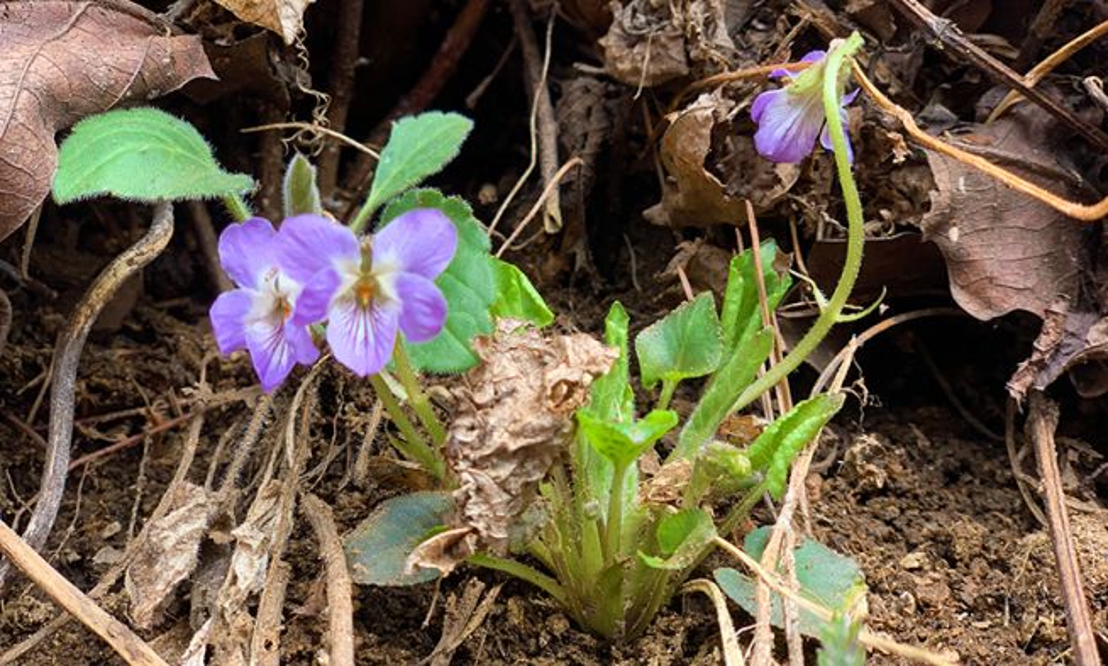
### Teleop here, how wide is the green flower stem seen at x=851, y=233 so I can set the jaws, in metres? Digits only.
0.002

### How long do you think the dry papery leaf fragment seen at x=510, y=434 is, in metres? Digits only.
0.028

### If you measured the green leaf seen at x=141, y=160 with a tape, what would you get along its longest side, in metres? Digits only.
0.021

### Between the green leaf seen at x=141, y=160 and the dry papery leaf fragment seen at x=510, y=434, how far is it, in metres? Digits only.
0.049

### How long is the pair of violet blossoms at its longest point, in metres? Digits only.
0.024

